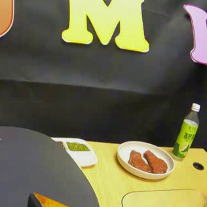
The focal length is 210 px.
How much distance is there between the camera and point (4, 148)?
0.672 ft

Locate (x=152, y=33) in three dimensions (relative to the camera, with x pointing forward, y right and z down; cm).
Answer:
(85.3, 24.8, -32.1)

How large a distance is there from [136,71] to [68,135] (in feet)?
1.360

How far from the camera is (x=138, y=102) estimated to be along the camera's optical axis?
89.3 centimetres

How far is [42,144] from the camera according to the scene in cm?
23.7

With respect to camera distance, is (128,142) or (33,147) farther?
(128,142)

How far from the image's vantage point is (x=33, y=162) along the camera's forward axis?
0.197 metres

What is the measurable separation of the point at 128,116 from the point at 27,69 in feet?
1.540

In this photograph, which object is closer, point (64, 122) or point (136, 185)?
point (136, 185)

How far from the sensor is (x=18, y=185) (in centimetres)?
15.8

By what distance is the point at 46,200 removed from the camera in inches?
5.24

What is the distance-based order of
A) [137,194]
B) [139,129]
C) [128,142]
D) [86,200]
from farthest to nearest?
[139,129] > [128,142] > [137,194] > [86,200]

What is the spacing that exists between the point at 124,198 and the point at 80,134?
0.436 m

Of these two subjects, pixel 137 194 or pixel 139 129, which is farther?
pixel 139 129

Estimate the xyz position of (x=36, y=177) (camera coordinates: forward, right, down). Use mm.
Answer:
(176, -57, 78)

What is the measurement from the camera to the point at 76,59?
78.2 cm

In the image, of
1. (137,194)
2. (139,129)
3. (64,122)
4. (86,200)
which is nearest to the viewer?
(86,200)

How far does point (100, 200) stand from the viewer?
0.443 m

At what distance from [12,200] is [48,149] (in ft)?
0.313

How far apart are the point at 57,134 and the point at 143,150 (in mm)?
359

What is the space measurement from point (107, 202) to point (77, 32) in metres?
0.644

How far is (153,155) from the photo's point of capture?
0.688m

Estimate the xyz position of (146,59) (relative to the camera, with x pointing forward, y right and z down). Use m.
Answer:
(0.866, 0.199, -0.197)
